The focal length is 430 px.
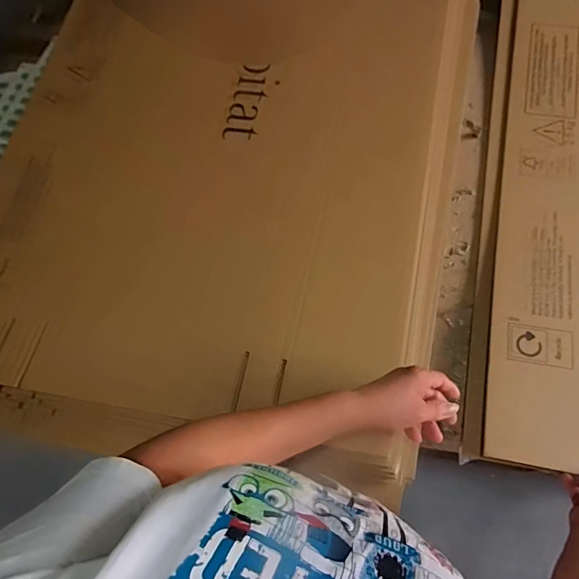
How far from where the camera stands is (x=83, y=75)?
0.935m

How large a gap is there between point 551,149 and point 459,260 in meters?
0.296

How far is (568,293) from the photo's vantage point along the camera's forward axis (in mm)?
664

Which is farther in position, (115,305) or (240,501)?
(115,305)

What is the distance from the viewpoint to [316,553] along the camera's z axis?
0.779 feet

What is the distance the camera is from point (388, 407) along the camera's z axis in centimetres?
43.6

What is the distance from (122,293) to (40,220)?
0.215 metres

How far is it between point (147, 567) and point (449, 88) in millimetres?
914

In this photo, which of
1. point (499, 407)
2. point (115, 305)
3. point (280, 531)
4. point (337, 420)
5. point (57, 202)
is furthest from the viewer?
point (57, 202)

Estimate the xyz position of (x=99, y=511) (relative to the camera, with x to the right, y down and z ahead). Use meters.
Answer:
(-0.114, 0.136, 0.253)

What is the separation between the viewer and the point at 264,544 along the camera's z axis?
231mm

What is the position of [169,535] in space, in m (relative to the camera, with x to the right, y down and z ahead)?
(-0.064, 0.134, 0.222)

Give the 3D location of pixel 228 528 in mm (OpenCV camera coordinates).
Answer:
(-34, 139, 234)

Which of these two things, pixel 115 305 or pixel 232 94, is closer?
pixel 115 305

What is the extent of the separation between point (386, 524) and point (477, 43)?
3.270ft

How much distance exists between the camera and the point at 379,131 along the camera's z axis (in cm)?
76.7

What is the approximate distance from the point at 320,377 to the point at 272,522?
0.335 meters

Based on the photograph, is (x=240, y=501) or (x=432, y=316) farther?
(x=432, y=316)

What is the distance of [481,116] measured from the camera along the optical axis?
858 mm

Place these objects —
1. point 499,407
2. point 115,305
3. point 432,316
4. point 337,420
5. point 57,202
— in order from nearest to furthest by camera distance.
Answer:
point 337,420 → point 499,407 → point 432,316 → point 115,305 → point 57,202

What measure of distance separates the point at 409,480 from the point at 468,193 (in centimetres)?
51.9

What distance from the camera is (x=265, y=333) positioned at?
62.5cm

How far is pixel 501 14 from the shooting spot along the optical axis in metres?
0.975
